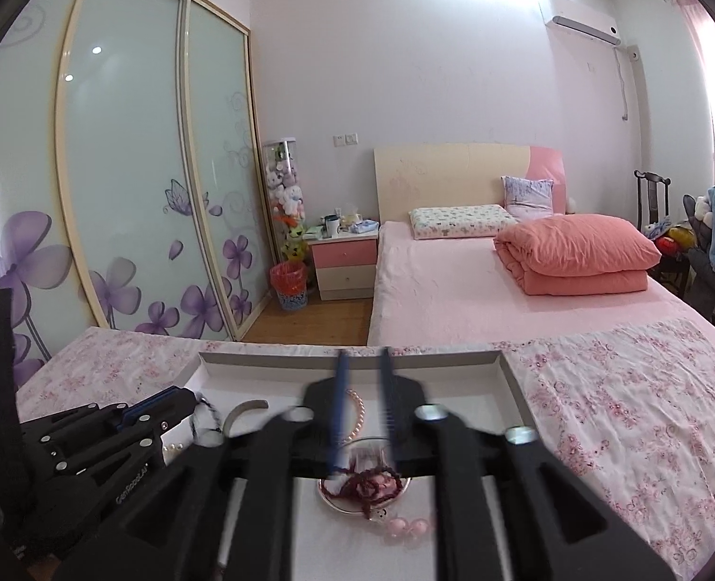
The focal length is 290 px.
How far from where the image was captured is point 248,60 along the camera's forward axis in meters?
1.637

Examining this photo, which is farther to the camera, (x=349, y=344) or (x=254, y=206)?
(x=254, y=206)

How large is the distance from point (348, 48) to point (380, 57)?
0.829 feet

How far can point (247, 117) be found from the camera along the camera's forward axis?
1.799 m

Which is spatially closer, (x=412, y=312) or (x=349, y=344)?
(x=412, y=312)

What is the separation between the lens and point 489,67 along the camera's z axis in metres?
1.530

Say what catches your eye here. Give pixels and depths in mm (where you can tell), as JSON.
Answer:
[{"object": "flowered wardrobe", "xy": [126, 189], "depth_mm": 872}, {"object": "dark red necklace", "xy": [364, 486]}]

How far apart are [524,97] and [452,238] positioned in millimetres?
1350

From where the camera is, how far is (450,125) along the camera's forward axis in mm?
1781

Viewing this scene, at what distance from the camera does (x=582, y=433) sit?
17.1 centimetres

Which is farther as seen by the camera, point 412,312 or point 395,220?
point 395,220

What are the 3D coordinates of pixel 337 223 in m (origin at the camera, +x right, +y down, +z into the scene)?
(-0.137, -0.461, 1.973)

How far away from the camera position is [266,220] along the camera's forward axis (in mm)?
2173

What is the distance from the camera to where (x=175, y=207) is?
3.935ft

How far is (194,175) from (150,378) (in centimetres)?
133.7

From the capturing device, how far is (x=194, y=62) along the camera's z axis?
1086 millimetres

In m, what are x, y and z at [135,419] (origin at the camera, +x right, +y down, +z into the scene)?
(-0.123, 0.072, 0.116)

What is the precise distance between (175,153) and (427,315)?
4.585 ft
